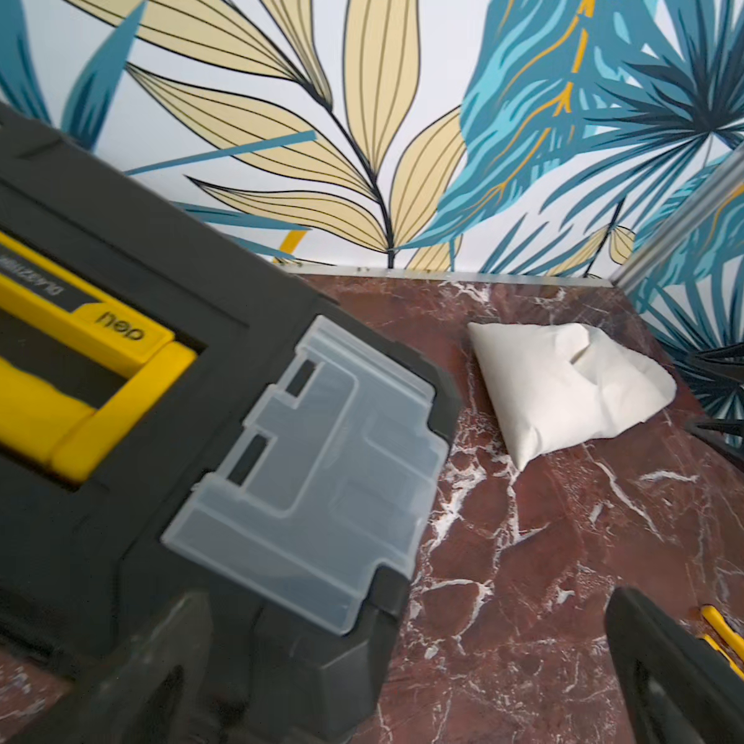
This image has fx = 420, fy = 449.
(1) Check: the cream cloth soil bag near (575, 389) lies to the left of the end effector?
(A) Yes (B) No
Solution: (B) No
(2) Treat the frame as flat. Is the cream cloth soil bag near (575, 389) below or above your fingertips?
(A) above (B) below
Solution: (A) above
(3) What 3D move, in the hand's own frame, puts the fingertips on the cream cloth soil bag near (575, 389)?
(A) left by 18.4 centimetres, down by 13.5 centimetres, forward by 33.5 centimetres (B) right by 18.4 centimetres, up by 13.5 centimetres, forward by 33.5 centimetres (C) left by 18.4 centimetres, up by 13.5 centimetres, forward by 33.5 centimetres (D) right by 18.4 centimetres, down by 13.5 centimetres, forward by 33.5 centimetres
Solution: (D) right by 18.4 centimetres, down by 13.5 centimetres, forward by 33.5 centimetres
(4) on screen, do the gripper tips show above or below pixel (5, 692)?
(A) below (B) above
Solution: (B) above
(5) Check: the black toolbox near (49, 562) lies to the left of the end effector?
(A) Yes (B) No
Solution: (A) Yes
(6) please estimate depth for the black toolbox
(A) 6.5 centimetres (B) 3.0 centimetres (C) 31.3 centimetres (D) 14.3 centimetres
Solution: (D) 14.3 centimetres
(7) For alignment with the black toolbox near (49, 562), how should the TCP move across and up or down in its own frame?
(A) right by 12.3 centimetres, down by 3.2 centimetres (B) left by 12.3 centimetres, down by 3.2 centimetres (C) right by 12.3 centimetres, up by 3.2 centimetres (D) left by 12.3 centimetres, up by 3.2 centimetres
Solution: (B) left by 12.3 centimetres, down by 3.2 centimetres
